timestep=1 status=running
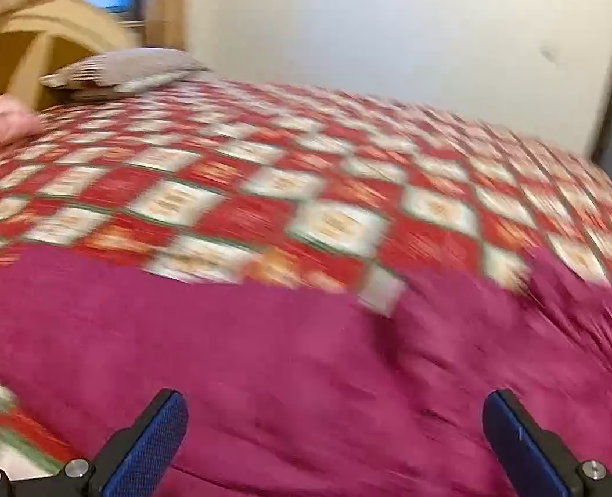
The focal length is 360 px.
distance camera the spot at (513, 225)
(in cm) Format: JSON {"value_cm": 39.3}
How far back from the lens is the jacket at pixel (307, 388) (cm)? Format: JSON {"value_cm": 16.2}
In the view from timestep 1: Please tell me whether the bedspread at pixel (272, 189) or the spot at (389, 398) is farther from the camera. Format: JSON {"value": "bedspread at pixel (272, 189)"}
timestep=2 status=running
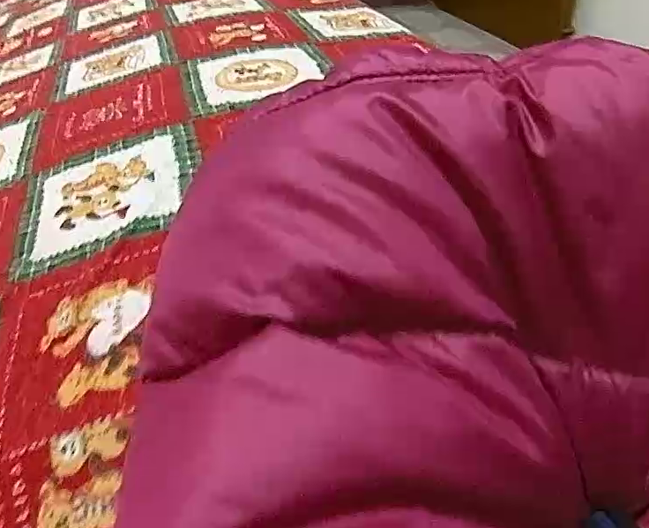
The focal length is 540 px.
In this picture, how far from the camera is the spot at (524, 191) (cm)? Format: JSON {"value_cm": 8.1}
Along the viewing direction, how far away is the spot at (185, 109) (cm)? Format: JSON {"value_cm": 30.5}
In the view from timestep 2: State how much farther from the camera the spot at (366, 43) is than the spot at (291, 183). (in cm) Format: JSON {"value_cm": 29.2}
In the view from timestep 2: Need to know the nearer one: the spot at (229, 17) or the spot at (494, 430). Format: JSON {"value": "spot at (494, 430)"}
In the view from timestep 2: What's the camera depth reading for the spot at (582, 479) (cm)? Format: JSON {"value_cm": 8.1}
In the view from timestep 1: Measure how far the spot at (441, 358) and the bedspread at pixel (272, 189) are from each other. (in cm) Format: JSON {"value_cm": 29.5}
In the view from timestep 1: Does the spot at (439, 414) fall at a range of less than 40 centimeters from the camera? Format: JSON {"value": true}
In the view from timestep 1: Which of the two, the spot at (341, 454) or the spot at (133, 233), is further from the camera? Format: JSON {"value": "spot at (133, 233)"}
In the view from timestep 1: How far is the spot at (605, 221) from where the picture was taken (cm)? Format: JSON {"value_cm": 47.7}
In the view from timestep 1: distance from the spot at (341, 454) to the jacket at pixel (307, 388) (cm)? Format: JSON {"value_cm": 3.7}
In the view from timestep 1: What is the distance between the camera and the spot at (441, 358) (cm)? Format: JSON {"value_cm": 18.0}
